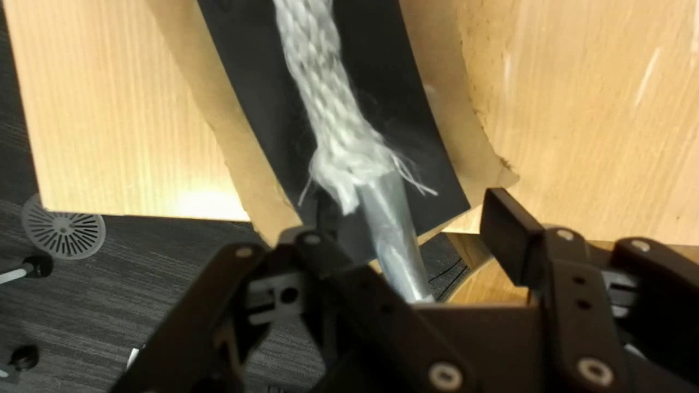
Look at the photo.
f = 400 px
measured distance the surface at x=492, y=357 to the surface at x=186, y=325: 6 centimetres.
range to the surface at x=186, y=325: 8 centimetres.
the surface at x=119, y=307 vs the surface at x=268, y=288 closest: The surface at x=268, y=288.
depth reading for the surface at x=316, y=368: 125 centimetres.
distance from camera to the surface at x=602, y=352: 7 centimetres.
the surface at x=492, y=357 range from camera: 8 centimetres.
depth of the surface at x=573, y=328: 8 centimetres.
